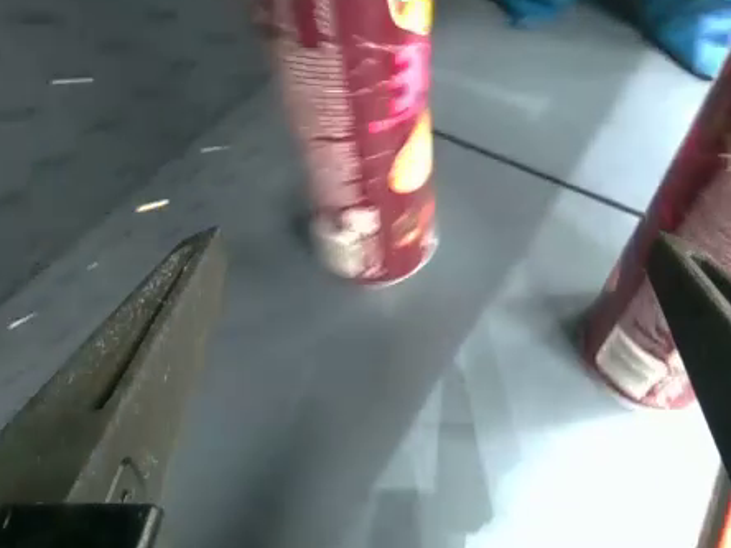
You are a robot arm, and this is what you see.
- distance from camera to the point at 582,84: 376 mm
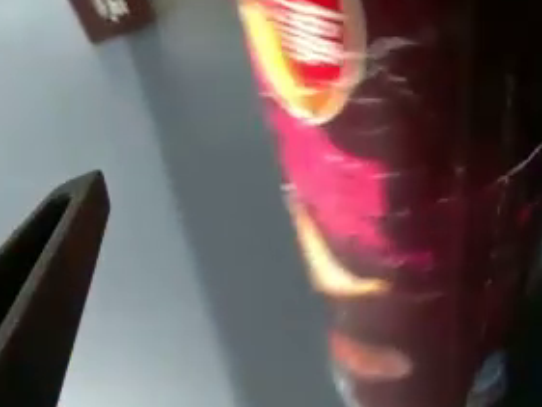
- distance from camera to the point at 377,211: 125 mm
